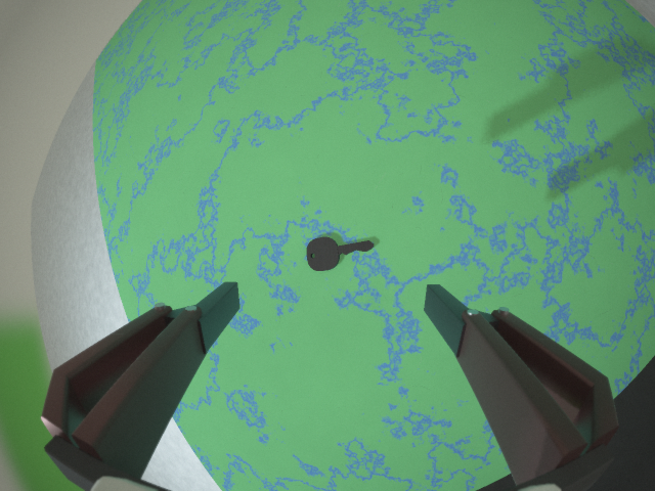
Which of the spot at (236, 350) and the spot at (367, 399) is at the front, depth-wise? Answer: spot at (367, 399)
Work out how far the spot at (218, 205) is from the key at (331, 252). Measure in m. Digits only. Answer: 0.137
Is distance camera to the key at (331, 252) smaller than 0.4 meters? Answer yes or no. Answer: yes
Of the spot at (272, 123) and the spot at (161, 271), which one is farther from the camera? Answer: spot at (161, 271)
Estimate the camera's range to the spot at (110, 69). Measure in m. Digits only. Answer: 0.497
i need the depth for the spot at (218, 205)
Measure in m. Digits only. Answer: 0.275
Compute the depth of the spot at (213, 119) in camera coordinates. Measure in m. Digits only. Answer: 0.292
